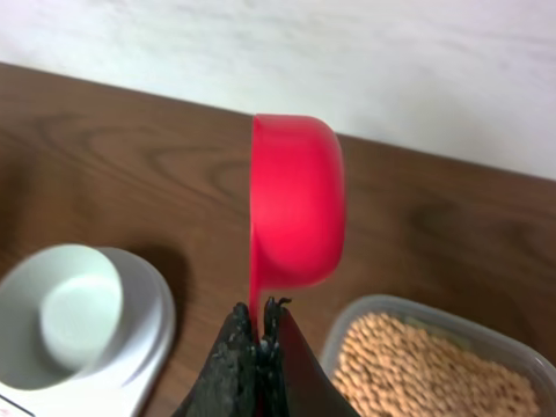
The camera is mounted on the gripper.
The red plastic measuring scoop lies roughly 37 mm from the fingertips.
